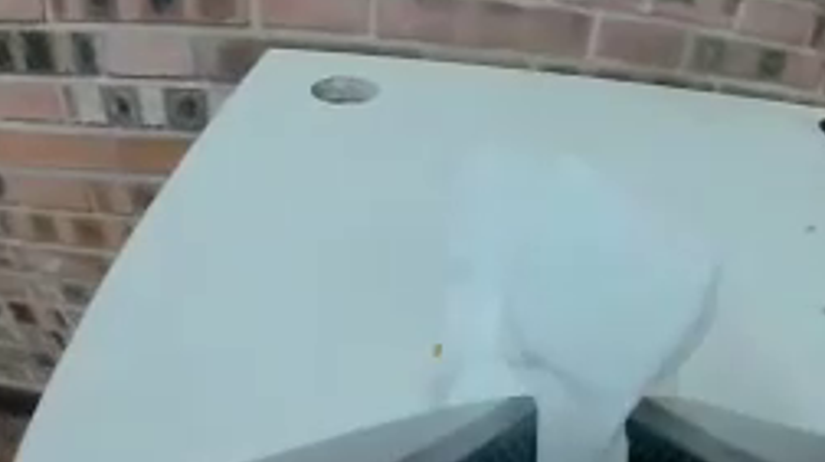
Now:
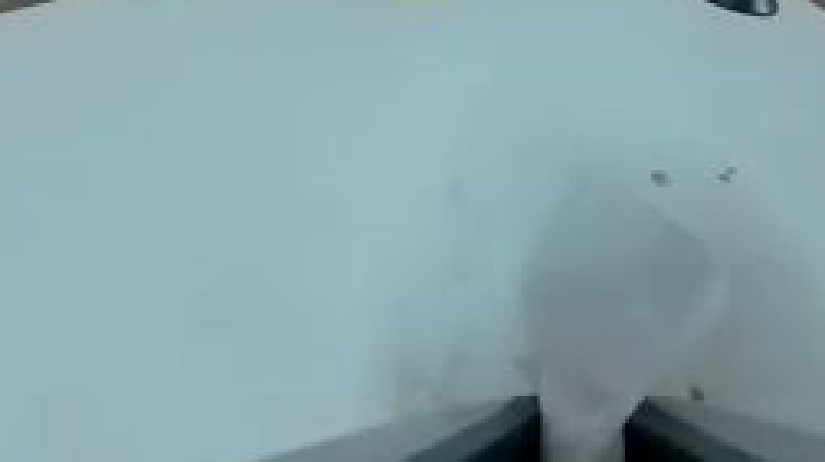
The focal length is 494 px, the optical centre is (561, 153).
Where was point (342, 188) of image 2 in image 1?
[655, 201]
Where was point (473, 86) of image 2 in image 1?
[707, 169]
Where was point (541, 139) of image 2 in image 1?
[748, 201]
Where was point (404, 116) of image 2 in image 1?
[676, 176]
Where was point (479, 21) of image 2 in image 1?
[702, 134]
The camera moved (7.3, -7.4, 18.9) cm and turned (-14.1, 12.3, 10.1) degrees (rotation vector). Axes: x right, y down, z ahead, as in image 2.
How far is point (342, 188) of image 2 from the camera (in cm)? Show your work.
In image 1: (655, 201)
Lens distortion: too large to triangulate
Estimated depth ≈ 18.0 cm
